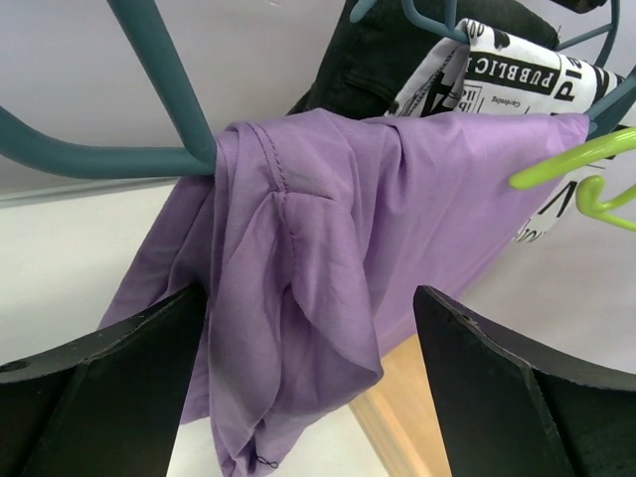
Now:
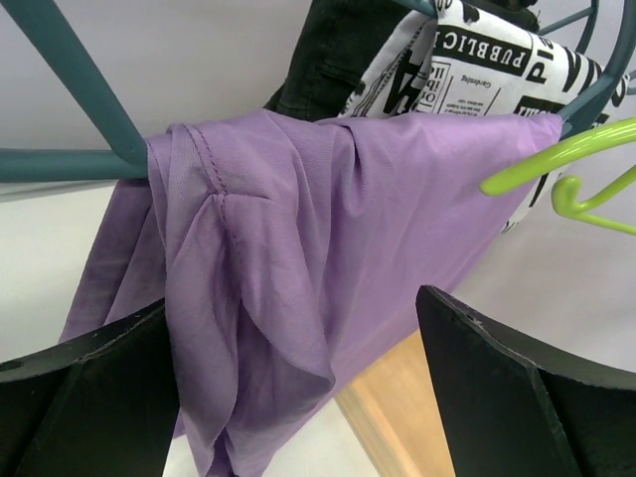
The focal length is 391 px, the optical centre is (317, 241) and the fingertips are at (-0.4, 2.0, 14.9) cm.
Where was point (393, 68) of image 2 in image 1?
[425, 88]
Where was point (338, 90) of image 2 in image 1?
[362, 99]
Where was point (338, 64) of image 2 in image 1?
[363, 74]
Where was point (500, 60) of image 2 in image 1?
[529, 81]
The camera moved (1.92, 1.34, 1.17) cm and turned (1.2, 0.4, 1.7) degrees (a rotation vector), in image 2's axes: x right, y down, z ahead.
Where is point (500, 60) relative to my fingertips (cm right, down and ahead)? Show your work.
In image 1: (529, 81)
Lens distortion: small
With the camera's turn undone = (529, 81) rotated by (-1.2, -0.4, -1.7) degrees = (519, 85)
Disparity in y = 85 - 60 = 25 px
Pixels from centre = 85 - 241 = -156 px
Depth = (focal length · move down - pixels from centre · move ahead) / disparity = (391 · 1.34 - (-156) · 1.17) / 25 = (523.94 - (-182.52)) / 25 = 706.46 / 25 = 28.3 cm
Right of the camera ≈ 13.4 cm
Down from the camera ≈ -13.4 cm
Offset = (right, down, depth) - fingertips = (13.4, -13.4, 28.3) - (-0.4, 2.0, 14.9) = (13.8, -15.4, 13.4) cm
Between the fingers? no
